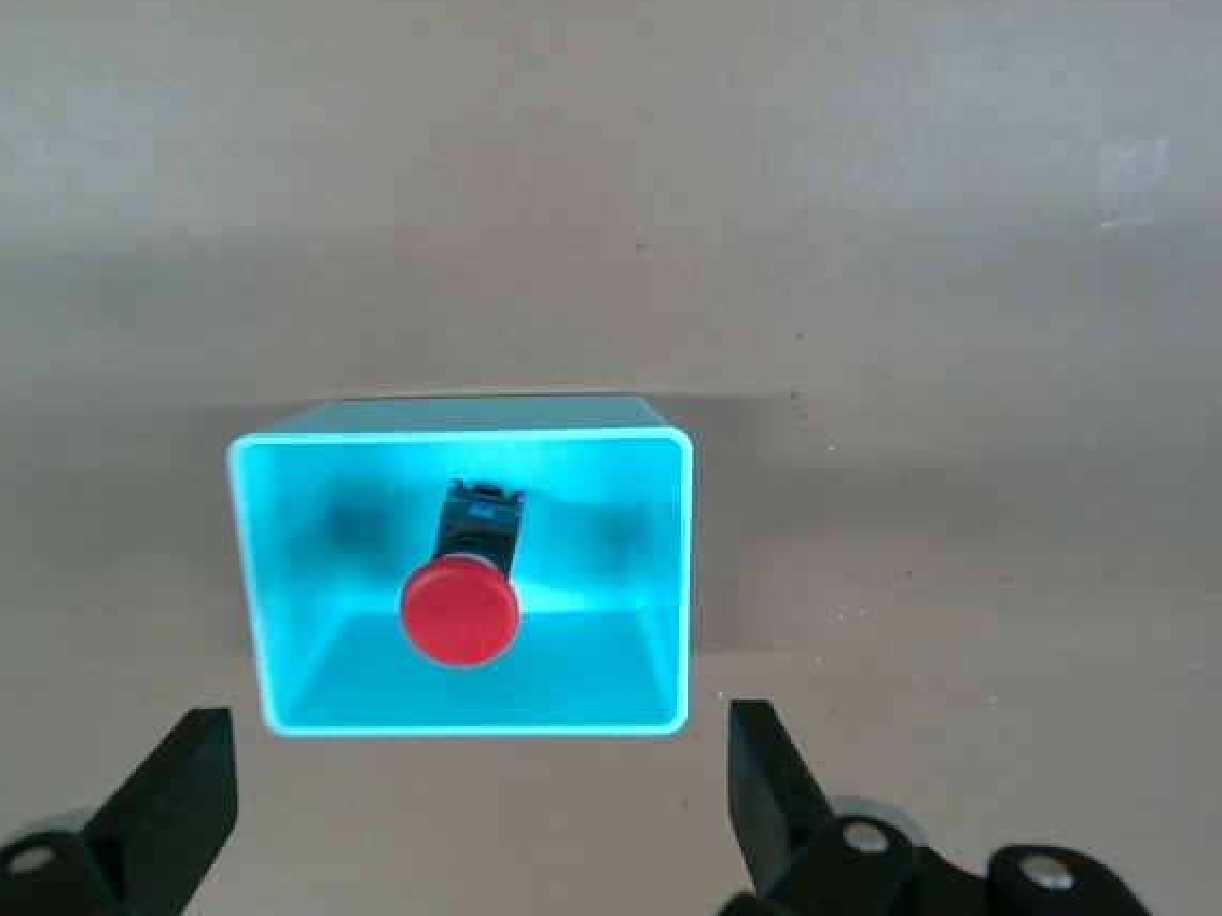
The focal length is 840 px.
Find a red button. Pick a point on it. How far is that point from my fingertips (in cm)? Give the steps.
Where the fingertips would meet: pixel (486, 724), depth ≈ 16.4 cm
Red button: pixel (457, 604), depth ≈ 25.8 cm
Forward = object depth - fingertip depth = 25.8 - 16.4 = 9.4 cm
Right of the fingertips ≈ -1.5 cm
Down from the fingertips ≈ -0.2 cm
Distance = √(forward² + right² + down²) = √(9.4² + (-1.5)² + (-0.2)²) = 9.5 cm
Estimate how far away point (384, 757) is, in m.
0.366
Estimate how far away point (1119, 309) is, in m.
0.304
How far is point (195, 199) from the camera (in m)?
0.304
